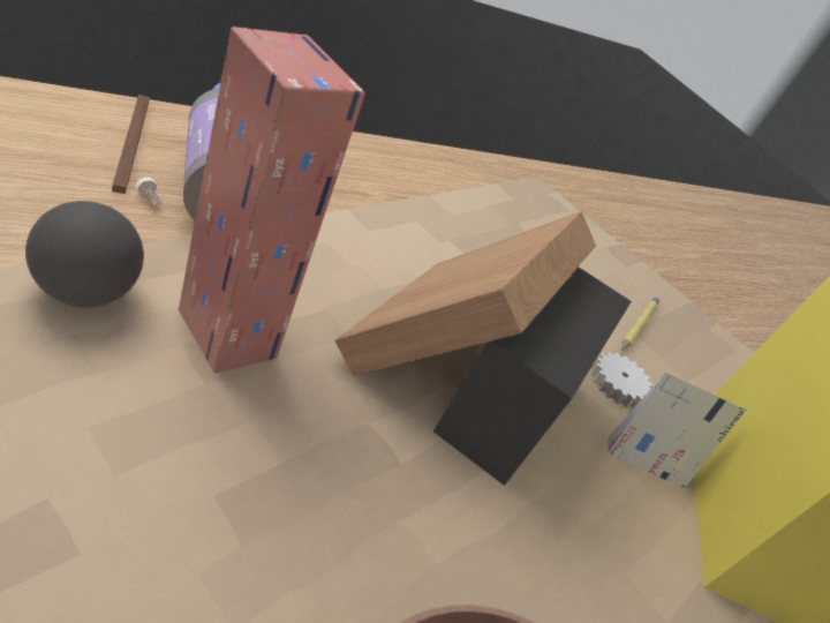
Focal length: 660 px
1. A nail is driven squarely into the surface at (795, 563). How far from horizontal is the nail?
about 0 degrees
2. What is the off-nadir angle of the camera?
about 53 degrees
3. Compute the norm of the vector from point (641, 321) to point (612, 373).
about 10.4 centimetres
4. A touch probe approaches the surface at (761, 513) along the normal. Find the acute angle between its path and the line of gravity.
about 90 degrees
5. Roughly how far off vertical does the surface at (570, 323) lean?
about 90 degrees
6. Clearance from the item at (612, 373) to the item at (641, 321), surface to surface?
about 1.6 centimetres
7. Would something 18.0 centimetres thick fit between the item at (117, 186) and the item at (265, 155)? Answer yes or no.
no
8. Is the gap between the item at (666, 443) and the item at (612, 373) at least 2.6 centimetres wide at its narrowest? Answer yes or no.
yes
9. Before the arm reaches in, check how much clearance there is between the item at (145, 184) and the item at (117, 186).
about 0.6 centimetres
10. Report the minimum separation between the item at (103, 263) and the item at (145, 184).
about 7.5 centimetres
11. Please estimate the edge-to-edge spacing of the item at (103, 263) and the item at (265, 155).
about 2.4 centimetres
